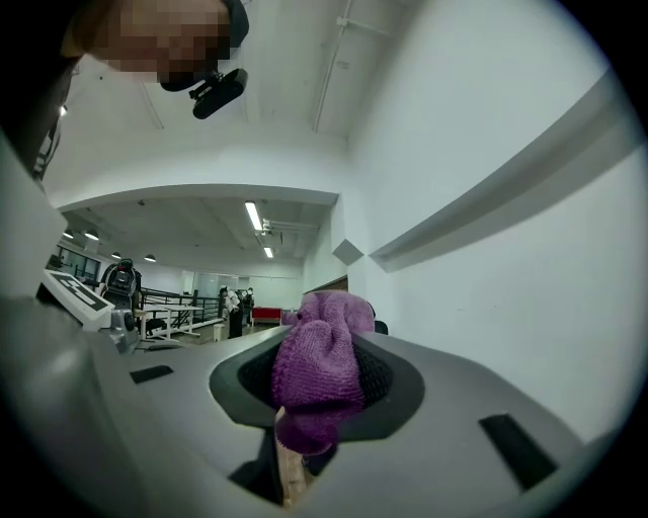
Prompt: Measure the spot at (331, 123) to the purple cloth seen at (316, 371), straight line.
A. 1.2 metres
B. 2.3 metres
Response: B.

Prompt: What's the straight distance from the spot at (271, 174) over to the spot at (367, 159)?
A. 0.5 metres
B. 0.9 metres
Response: B.

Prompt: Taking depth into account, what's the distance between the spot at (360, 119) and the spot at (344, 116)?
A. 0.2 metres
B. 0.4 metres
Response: A.

